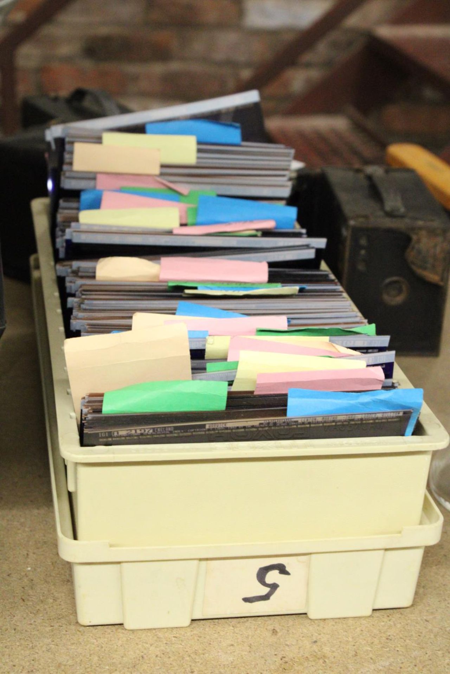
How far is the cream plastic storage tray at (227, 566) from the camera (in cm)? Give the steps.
Opposite edges: (33, 286), (441, 534)
Physical size: about 21.7 cm
Size in the image = sqrt((441 - 33)^2 + (534 - 286)^2) = 477 px
Focal length: about 1450 px
Distance from the camera = focal length * physical size / size in the image = 1450 * 21.7 / 477 = 66.0 cm
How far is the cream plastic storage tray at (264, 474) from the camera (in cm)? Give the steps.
Opposite edges: (31, 206), (447, 433)
Physical size: about 21.0 cm
Size in the image = sqrt((447 - 31)^2 + (433 - 206)^2) = 474 px
Distance from the camera = focal length * physical size / size in the image = 1450 * 21.0 / 474 = 64.2 cm
